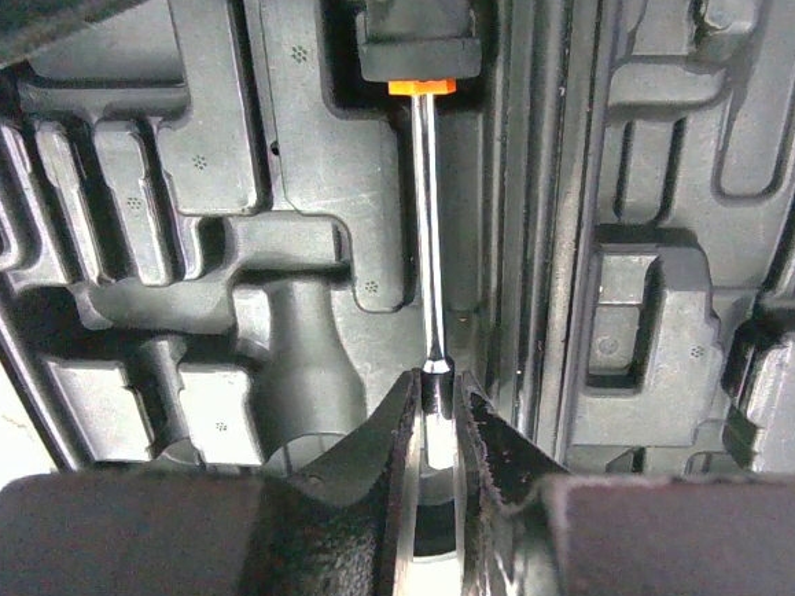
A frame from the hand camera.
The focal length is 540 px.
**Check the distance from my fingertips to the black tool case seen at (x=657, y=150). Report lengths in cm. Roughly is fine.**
8

